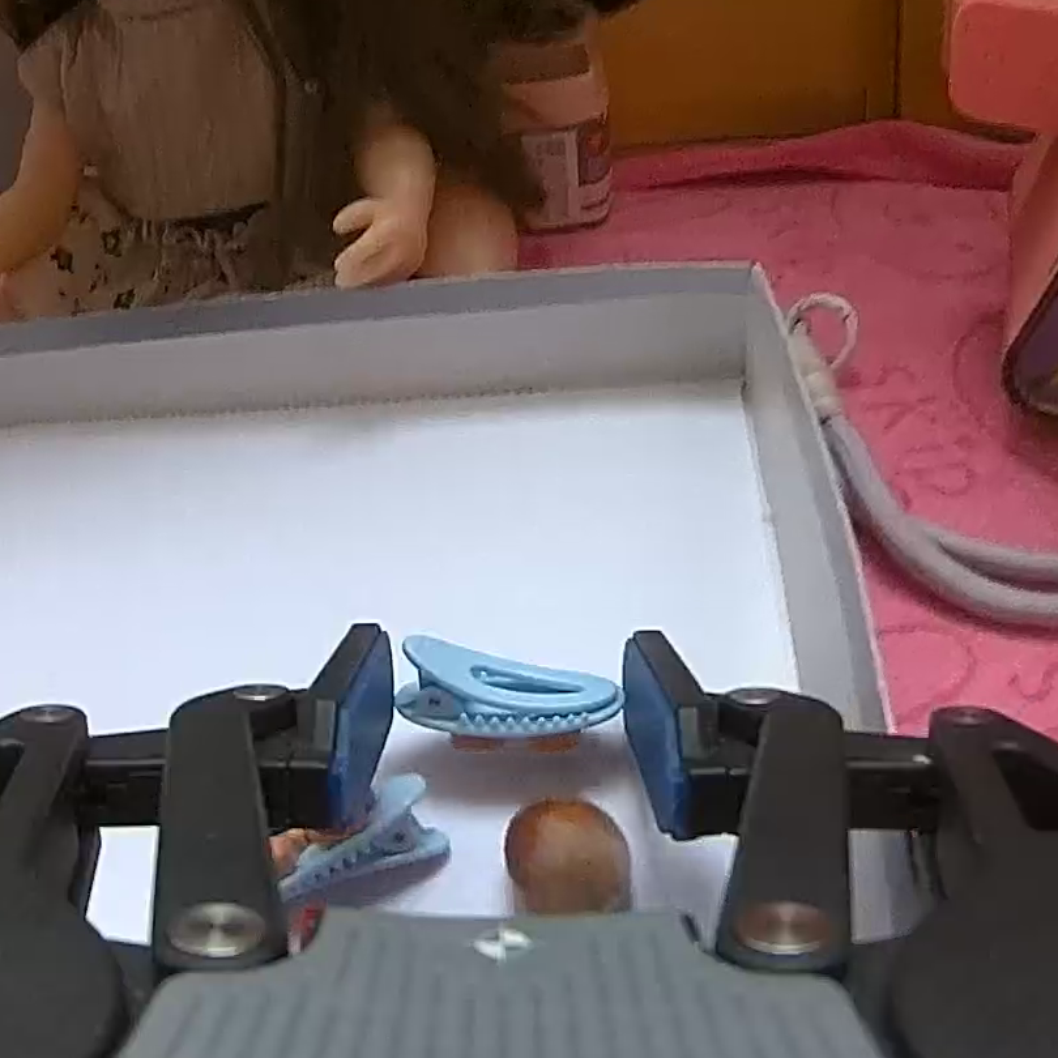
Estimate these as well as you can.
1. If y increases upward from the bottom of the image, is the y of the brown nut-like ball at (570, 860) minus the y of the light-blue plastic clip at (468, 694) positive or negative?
Negative
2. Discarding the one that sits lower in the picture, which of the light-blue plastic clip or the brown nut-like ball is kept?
The light-blue plastic clip
